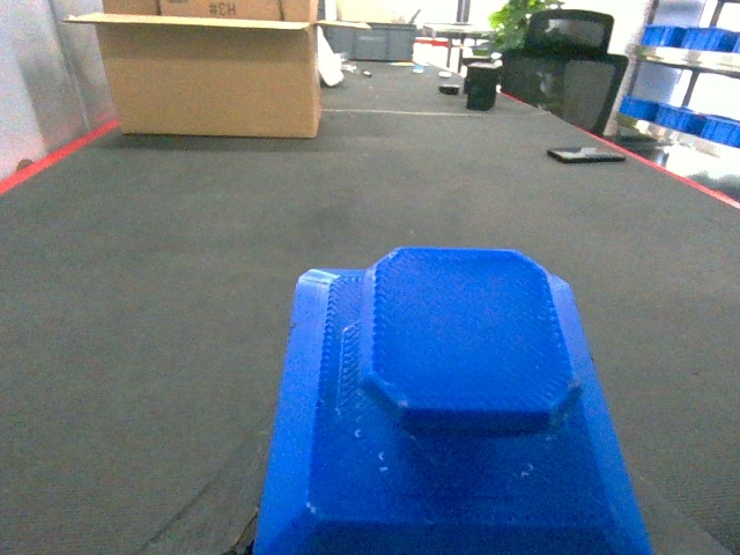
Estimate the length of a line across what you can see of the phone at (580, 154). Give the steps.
Real size: about 18.0 cm
Edge pixels: (549, 154), (624, 154)
Size in pixels = 624 - 549 = 75 px
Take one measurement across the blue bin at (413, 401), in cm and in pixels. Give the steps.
Real size: about 4.9 cm
Edge pixels: (279, 401), (604, 401)
Size in pixels = 604 - 279 = 325 px
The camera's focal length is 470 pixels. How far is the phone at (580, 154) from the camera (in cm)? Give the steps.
Distance = focal length * real size / size in pixels = 470 * 18.0 / 75 = 112.8 cm
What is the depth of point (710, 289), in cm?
58.1
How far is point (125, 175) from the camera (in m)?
0.87
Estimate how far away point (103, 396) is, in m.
0.39
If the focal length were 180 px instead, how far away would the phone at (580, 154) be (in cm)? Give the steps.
Distance = focal length * real size / size in pixels = 180 * 18.0 / 75 = 43.2 cm
